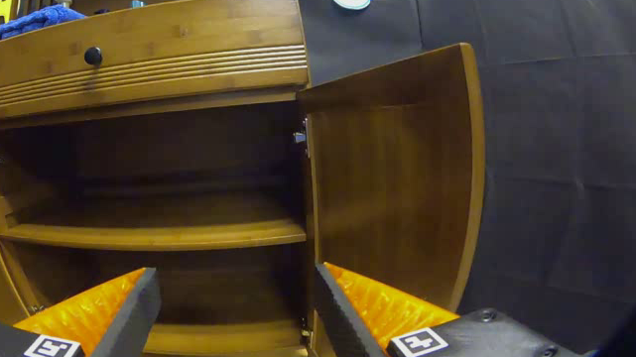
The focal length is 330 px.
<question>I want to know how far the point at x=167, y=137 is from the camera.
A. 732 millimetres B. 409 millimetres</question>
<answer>A.</answer>
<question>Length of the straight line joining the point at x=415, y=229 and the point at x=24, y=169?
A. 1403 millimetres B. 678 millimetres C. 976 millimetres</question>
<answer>B.</answer>
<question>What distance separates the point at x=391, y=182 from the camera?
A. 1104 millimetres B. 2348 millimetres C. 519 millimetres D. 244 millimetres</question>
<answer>D.</answer>
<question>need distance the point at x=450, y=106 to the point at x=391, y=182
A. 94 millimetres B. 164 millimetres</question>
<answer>A.</answer>
